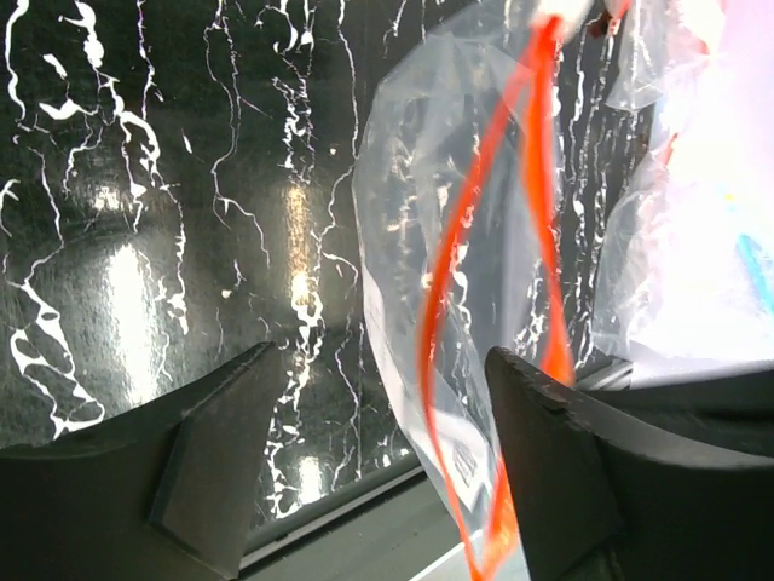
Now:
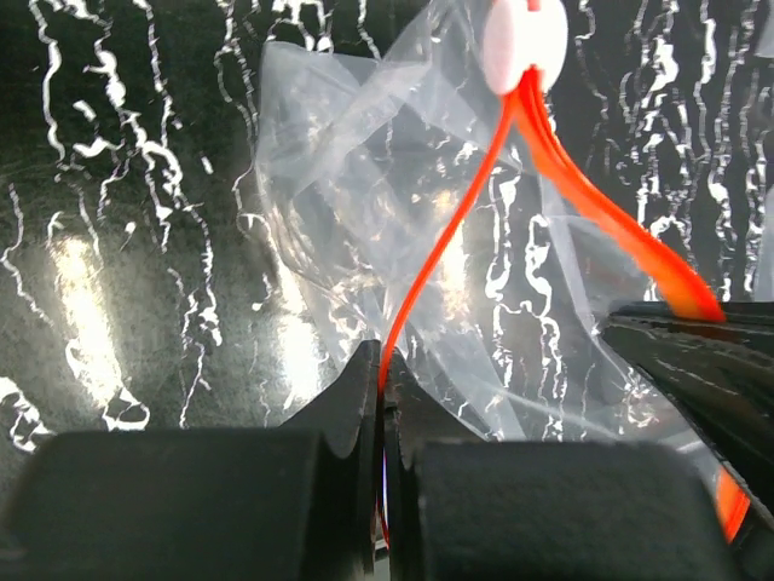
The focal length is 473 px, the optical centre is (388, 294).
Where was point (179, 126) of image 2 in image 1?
[161, 99]
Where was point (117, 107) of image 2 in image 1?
[95, 68]
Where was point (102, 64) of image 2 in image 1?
[79, 17]
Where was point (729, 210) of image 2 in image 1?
[584, 222]
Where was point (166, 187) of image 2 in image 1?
[142, 162]
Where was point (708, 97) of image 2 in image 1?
[577, 132]
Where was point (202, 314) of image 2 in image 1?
[170, 300]
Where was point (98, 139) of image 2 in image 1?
[69, 101]
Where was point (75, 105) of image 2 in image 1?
[45, 58]
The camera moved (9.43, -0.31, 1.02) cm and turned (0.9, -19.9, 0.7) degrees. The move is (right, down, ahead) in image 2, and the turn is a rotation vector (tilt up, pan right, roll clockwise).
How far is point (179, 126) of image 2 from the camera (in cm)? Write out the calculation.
In image 1: (161, 99)
Lens distortion: small
With the camera's turn undone = (161, 99) rotated by (-0.9, 19.9, -0.7) degrees = (339, 127)
Shift in x = 339 − 179 = 160 px
Pixels from centre = 339 − 388 = -49 px
Depth = (focal length × move right − pixels from centre × move ahead) / shift = (473 × 9.43 − (-49) × 1.02) / 160 = (4460.39 − (-49.98)) / 160 = 4510.37 / 160 = 28.2 cm
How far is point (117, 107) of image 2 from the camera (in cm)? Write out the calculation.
In image 1: (95, 68)
Lens distortion: small
With the camera's turn undone = (95, 68) rotated by (-0.9, 19.9, -0.7) degrees = (287, 108)
Shift in x = 287 − 117 = 170 px
Pixels from centre = 287 − 388 = -101 px
Depth = (focal length × move right − pixels from centre × move ahead) / shift = (473 × 9.43 − (-101) × 1.02) / 170 = (4460.39 − (-103.02)) / 170 = 4563.41 / 170 = 26.8 cm
